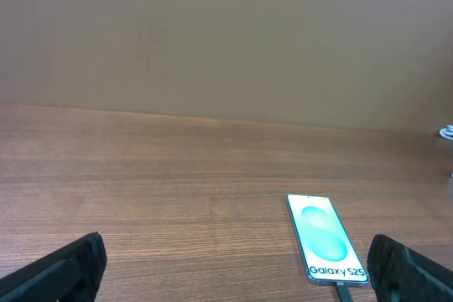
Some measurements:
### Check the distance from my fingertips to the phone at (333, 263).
25.9cm.

